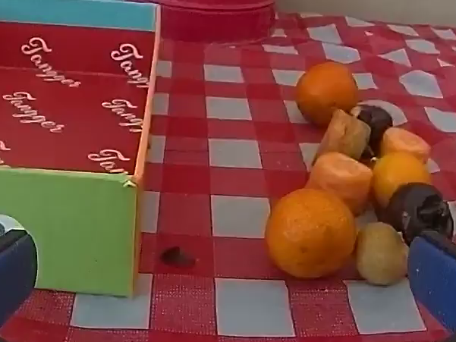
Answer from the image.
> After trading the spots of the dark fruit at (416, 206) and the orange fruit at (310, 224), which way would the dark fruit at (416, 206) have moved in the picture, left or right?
left
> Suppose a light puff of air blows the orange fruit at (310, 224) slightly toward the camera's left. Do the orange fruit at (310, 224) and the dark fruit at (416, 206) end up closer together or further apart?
further apart
